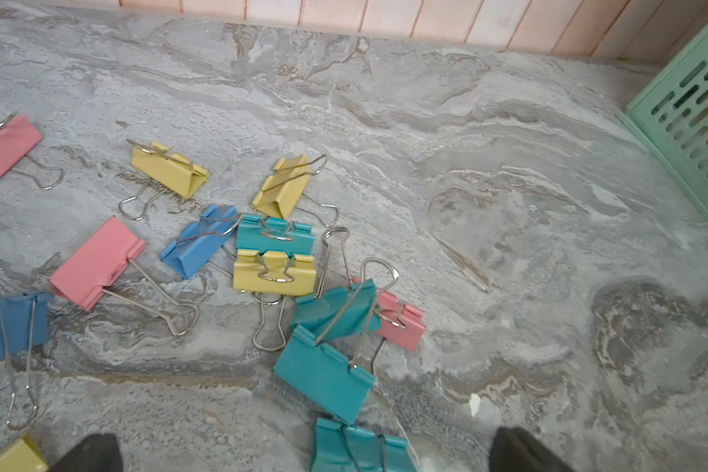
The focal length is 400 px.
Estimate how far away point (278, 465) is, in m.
0.20
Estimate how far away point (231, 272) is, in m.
0.26
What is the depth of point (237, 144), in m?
0.32
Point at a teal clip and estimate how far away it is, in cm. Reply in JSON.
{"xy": [265, 233], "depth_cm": 24.7}
